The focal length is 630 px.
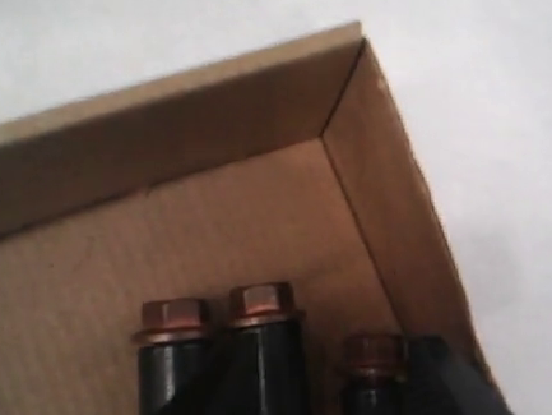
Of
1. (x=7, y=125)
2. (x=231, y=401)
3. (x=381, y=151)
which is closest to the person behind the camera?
(x=231, y=401)

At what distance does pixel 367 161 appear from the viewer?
0.154m

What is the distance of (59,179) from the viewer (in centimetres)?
14.3

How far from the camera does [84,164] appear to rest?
0.140 meters

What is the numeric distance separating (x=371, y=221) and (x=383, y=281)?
0.062 feet

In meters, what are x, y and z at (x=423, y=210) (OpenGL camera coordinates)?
(0.031, -0.001, -0.132)

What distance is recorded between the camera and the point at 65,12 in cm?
18.3

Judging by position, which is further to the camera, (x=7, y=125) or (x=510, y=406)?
(x=510, y=406)

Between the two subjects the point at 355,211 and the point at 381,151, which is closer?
the point at 381,151

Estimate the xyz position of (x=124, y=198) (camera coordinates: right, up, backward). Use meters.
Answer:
(-0.040, 0.002, -0.171)

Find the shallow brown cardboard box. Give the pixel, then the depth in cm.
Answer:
[404,216], 14.3 cm

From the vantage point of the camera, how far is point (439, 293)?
13.8cm

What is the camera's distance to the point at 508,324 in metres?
0.178

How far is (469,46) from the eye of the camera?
0.660ft

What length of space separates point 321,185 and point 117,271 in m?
0.060

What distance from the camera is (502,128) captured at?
0.195 m

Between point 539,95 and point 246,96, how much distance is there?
11.3 cm

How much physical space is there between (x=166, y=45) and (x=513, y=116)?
10.9 cm
